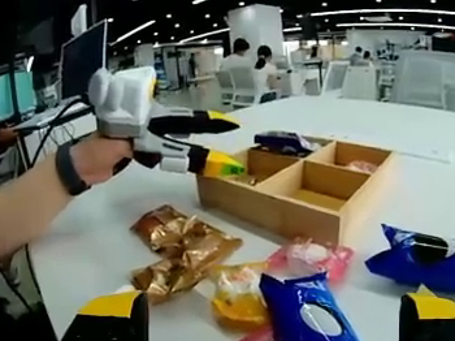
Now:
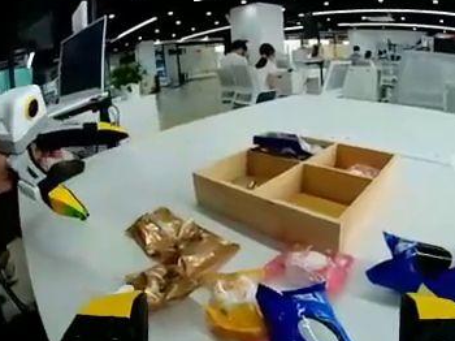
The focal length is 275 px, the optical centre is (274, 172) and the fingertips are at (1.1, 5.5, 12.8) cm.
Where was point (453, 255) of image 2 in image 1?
[449, 244]
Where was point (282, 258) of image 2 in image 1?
[284, 251]
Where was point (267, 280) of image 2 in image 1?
[269, 270]
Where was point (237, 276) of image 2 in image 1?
[240, 268]
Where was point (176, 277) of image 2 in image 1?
[181, 270]
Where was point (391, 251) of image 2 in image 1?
[390, 242]
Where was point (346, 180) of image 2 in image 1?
[345, 176]
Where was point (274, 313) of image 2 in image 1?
[277, 300]
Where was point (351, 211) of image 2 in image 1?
[350, 205]
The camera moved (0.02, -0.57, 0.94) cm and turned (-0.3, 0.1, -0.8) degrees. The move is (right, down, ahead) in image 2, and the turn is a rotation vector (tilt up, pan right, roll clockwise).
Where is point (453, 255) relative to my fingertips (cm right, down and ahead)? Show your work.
Same point in image 1: (449, 244)
Lens distortion: too large to triangulate
Depth by eye ≈ 17.2 cm
Right of the camera ≈ 13.8 cm
Down from the camera ≈ 6.4 cm
From the fingertips = (right, down, depth) − fingertips = (13.8, 6.4, 17.2) − (1.1, 5.5, 12.8) = (12.7, 0.9, 4.4) cm
Between the fingers? no
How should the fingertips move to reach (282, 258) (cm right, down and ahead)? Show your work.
Same point in image 1: (284, 251)
Lens distortion: small
Corrected for the turn = (284, 251) rotated by (0.3, -0.1, 0.8) degrees = (282, 250)
Disparity in y = 250 − 258 = -8 px, too small to triangulate
Depth by eye ≈ 23.7 cm
Right of the camera ≈ 0.7 cm
Down from the camera ≈ 7.7 cm
From the fingertips = (right, down, depth) − fingertips = (0.7, 7.7, 23.7) − (1.1, 5.5, 12.8) = (-0.4, 2.2, 10.9) cm
Between the fingers? no
